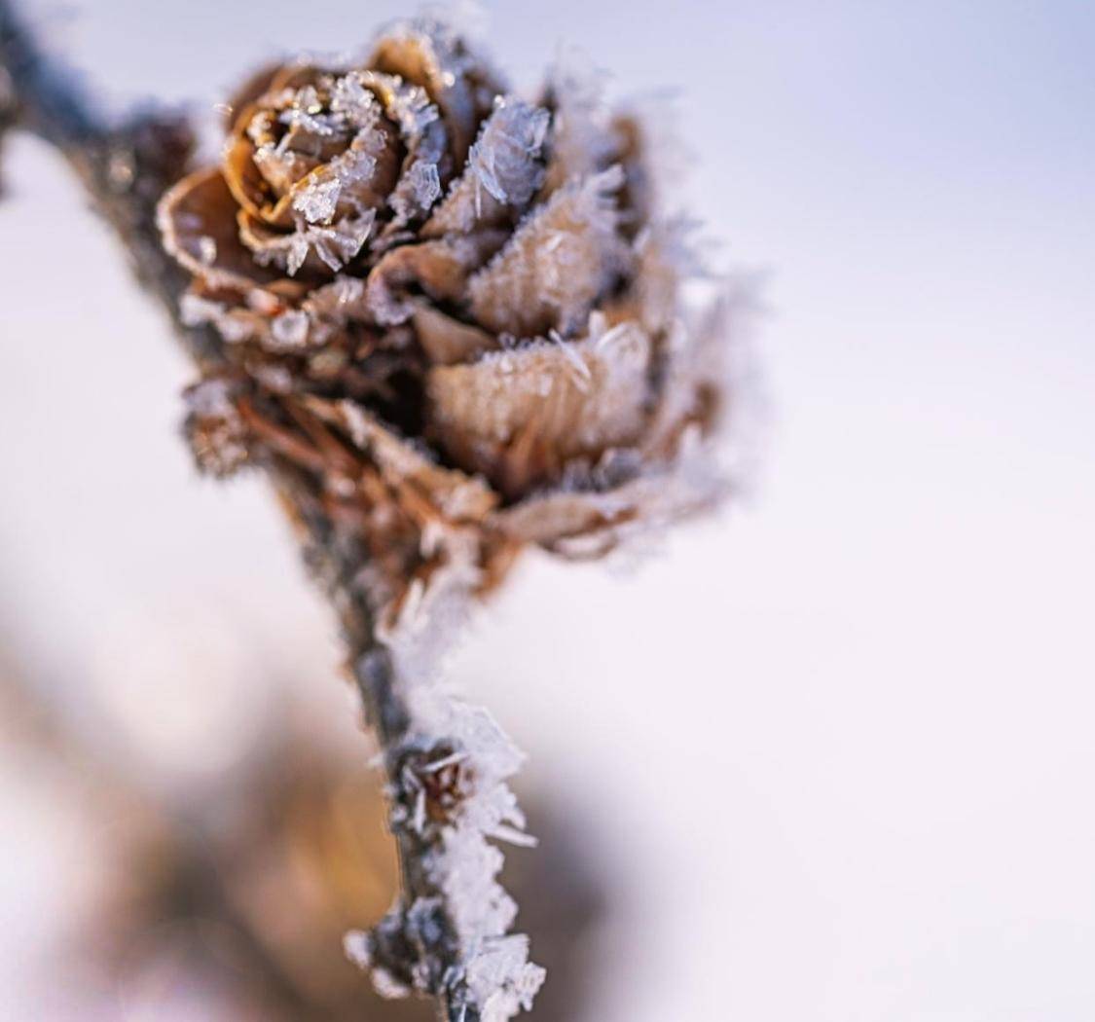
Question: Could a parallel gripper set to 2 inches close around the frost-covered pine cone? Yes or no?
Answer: yes

